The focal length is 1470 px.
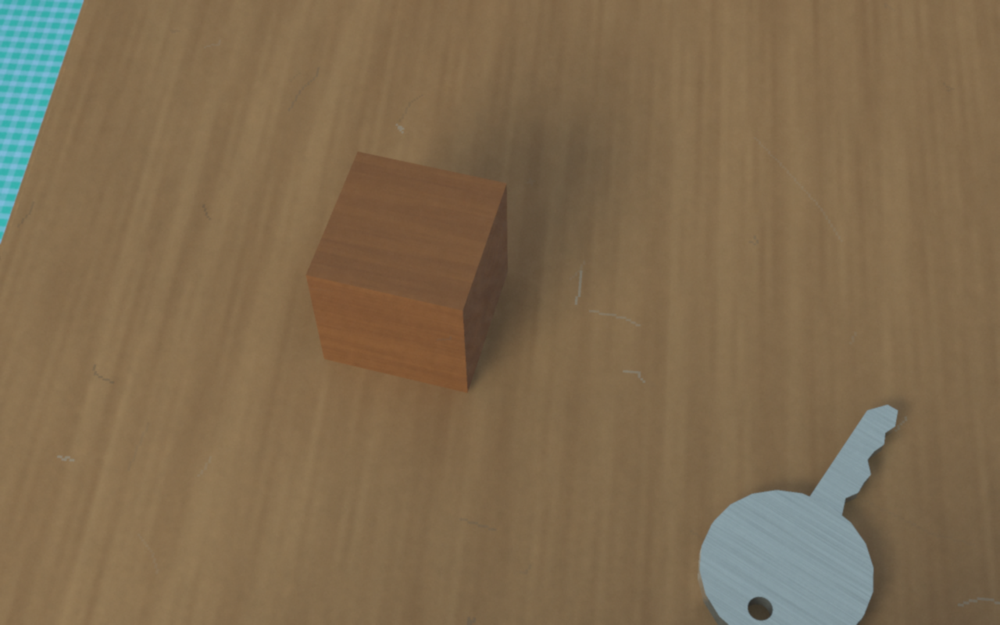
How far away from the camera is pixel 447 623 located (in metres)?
0.235

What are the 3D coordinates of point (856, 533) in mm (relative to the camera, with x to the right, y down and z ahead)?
(58, 36, 239)

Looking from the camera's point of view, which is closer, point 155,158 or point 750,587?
point 750,587

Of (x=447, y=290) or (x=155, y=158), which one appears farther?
(x=155, y=158)

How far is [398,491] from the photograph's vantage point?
0.248m

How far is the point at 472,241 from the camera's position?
0.243 metres

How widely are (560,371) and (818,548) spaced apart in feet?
0.178

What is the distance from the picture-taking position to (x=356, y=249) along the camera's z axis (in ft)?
0.794

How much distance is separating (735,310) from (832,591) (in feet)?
0.185

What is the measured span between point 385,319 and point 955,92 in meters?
0.129

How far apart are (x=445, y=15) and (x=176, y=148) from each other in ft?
0.206

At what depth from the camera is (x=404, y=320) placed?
24.3 centimetres

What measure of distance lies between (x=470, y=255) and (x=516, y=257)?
0.109ft

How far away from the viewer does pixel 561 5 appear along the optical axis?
0.308 metres

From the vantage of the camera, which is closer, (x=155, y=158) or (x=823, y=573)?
(x=823, y=573)

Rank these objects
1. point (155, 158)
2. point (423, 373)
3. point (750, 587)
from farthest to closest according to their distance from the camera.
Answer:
point (155, 158)
point (423, 373)
point (750, 587)

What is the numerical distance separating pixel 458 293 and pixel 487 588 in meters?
0.048

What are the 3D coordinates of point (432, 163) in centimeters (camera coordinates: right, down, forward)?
(-1.3, -2.9, 28.5)

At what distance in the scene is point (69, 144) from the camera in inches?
11.38

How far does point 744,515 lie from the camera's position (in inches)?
9.48

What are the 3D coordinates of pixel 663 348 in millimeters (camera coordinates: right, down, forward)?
(29, 6, 262)

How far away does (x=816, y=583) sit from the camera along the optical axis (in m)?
0.234

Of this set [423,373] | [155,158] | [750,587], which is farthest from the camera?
[155,158]
